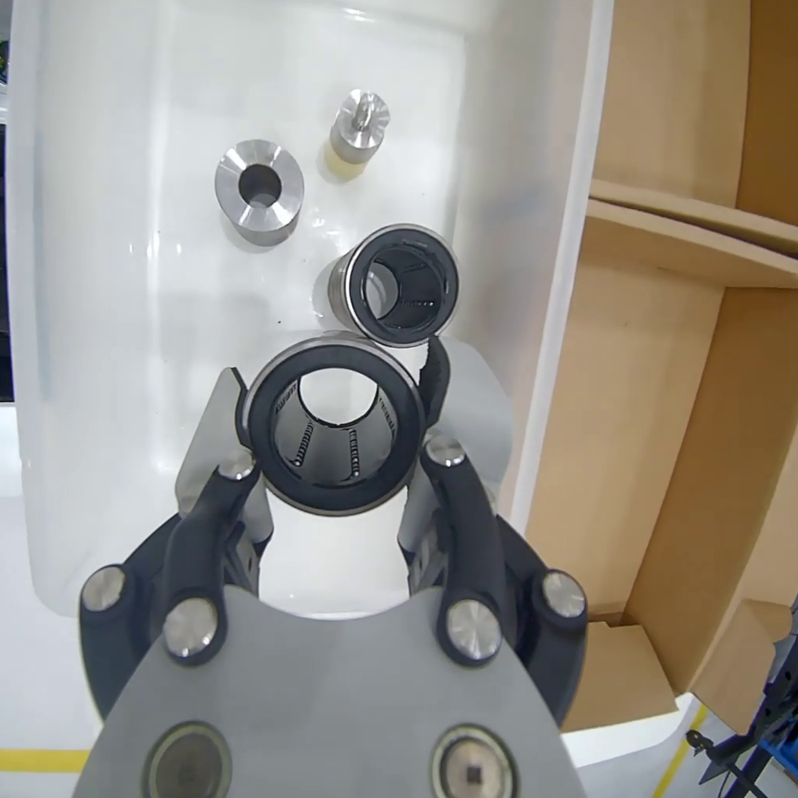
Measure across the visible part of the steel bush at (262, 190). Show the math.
Real size: about 3.7 cm
Opposite edges: (222, 211), (301, 171)
Apparent size = sqrt((301 - 222)^2 + (211 - 171)^2) = 89 px
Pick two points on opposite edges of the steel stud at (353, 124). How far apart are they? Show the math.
Real size: about 2.3 cm
Opposite edges: (335, 117), (383, 137)
Apparent size = sqrt((383 - 335)^2 + (137 - 117)^2) = 52 px
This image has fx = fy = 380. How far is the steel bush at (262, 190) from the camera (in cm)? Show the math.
Depth = focal length * real size / apparent size = 380 * 3.7 / 89 = 15.8 cm
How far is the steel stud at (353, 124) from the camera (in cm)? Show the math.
Depth = focal length * real size / apparent size = 380 * 2.3 / 52 = 16.8 cm
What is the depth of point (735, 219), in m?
0.184
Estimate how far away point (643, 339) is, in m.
0.262
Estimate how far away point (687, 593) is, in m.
0.272
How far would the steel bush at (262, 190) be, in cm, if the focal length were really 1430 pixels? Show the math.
Depth = focal length * real size / apparent size = 1430 * 3.7 / 89 = 59.4 cm
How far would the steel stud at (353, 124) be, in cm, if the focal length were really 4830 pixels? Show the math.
Depth = focal length * real size / apparent size = 4830 * 2.3 / 52 = 213.6 cm
